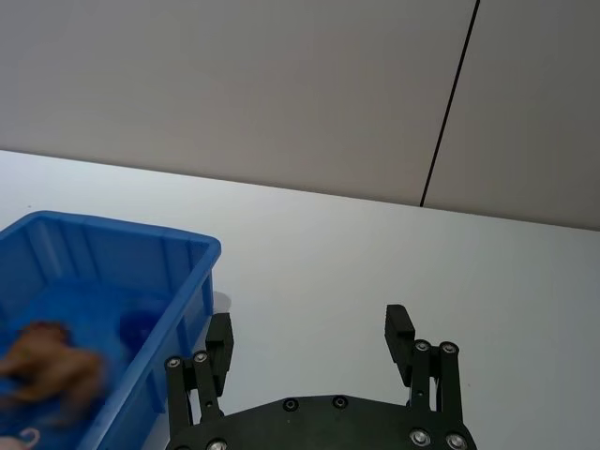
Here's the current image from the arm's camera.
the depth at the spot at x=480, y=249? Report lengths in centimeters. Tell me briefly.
Measured from the camera, the spot at x=480, y=249 is 46cm away.
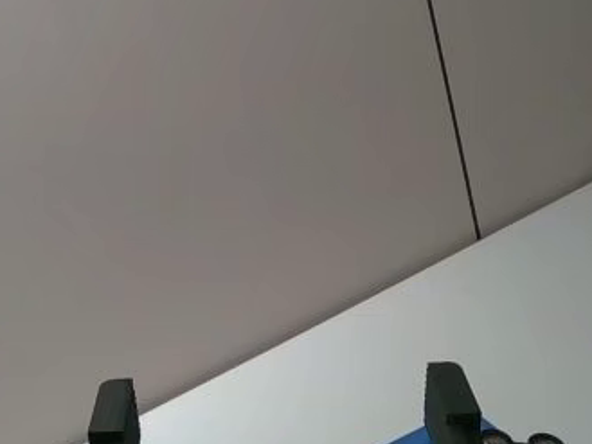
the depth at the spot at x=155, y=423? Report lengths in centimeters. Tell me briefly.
Measured from the camera, the spot at x=155, y=423 is 56cm away.
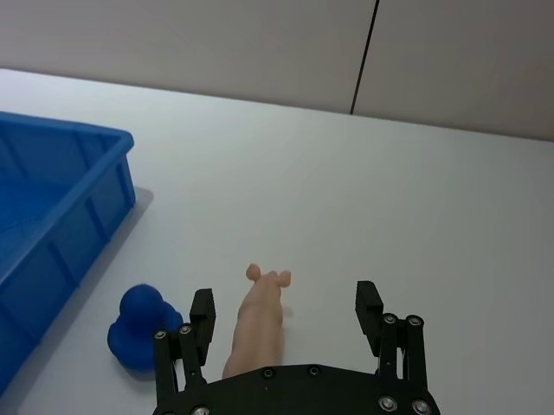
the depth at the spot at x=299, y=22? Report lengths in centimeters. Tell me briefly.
Measured from the camera, the spot at x=299, y=22 is 45cm away.
